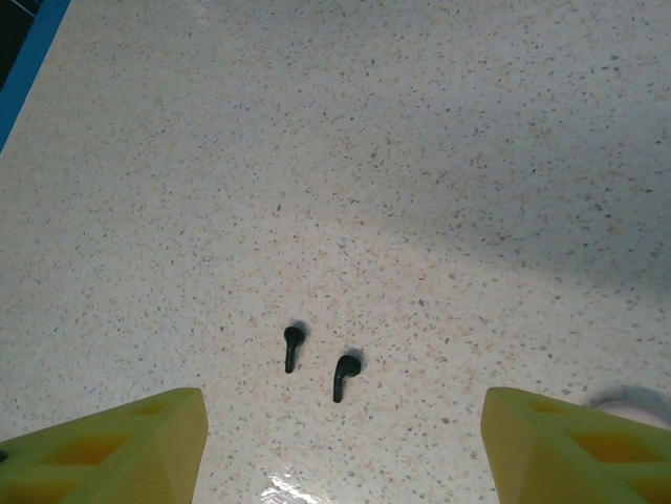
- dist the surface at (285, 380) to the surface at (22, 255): 33.3 centimeters
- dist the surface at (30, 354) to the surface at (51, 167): 20.0 centimeters
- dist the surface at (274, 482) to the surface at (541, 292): 21.6 centimeters
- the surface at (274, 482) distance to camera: 27.8 centimeters
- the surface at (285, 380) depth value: 29.3 centimeters
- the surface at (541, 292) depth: 25.1 centimeters
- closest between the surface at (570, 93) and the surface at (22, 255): the surface at (570, 93)
